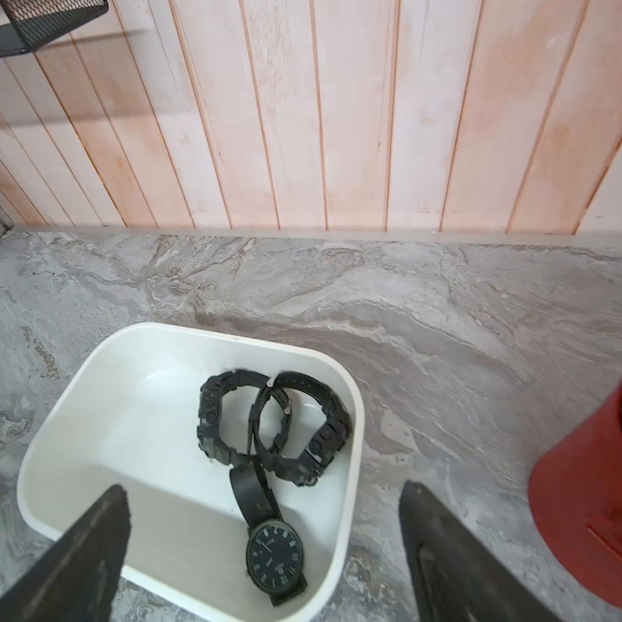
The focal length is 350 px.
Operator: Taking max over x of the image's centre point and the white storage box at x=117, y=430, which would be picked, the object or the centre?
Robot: the centre
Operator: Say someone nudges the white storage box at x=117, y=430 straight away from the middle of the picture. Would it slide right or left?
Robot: left
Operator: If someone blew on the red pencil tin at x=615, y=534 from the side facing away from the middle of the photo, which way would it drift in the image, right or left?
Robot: left
